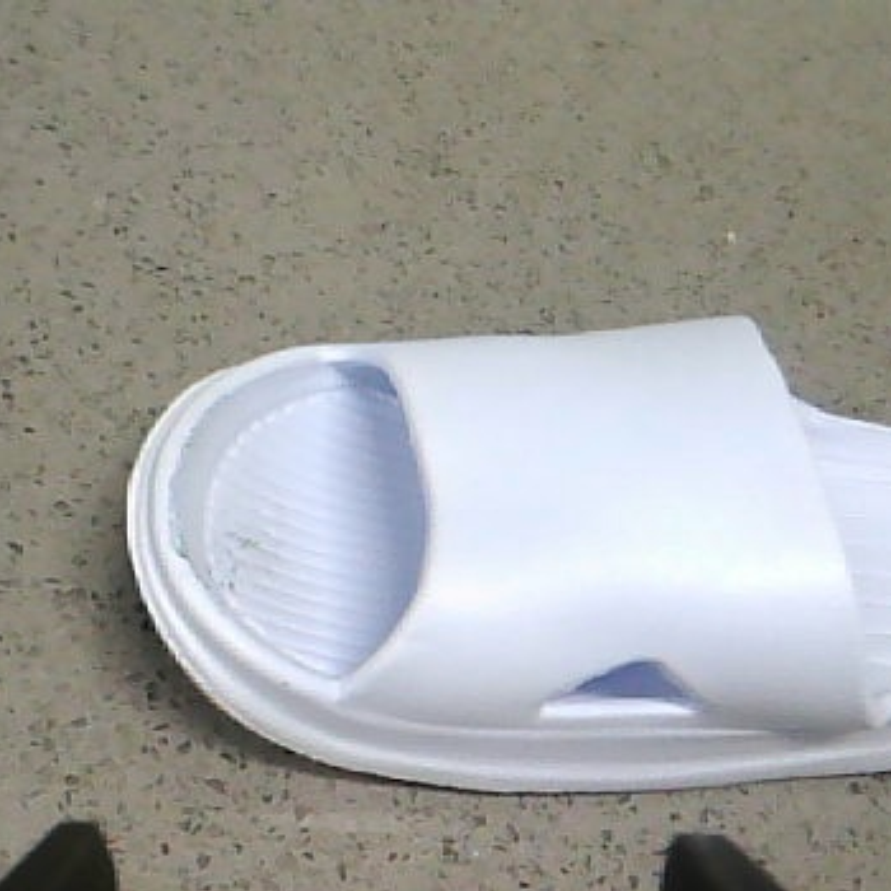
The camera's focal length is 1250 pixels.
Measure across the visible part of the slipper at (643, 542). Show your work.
Real size ≈ 9.2 cm
Edges: (629, 330), (660, 787)
Size in pixels = sqrt((660 - 629)^2 + (787 - 330)^2) = 458 px
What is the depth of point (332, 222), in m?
0.316
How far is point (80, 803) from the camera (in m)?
0.214
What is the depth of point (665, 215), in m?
0.366
